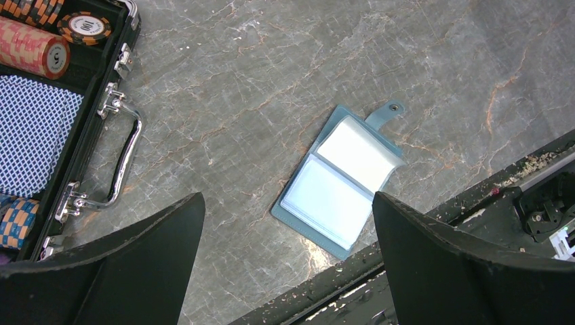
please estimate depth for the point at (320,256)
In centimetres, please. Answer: 33.1 cm
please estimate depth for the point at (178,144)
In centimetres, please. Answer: 30.6 cm
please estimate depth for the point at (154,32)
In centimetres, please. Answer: 31.6 cm
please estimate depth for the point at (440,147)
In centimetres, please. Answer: 40.0 cm
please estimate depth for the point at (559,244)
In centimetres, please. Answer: 43.0 cm
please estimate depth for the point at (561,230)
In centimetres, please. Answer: 43.5 cm
